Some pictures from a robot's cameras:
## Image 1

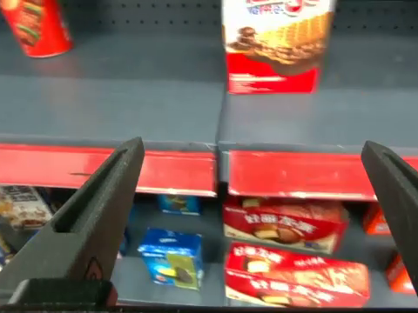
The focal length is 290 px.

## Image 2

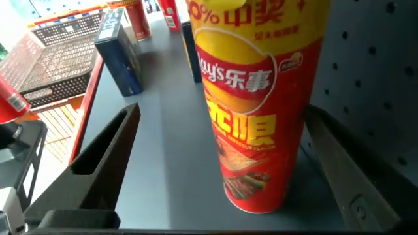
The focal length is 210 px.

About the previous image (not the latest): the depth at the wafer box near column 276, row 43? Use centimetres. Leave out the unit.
29.5
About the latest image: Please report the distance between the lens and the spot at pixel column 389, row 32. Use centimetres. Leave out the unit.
11.5
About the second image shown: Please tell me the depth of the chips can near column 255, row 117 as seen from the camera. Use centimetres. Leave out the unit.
11.6
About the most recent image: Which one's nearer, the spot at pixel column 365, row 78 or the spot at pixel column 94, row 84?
spot at pixel column 365, row 78
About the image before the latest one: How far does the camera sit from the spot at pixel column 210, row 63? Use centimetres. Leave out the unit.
38.3
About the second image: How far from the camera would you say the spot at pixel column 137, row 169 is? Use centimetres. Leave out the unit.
27.8
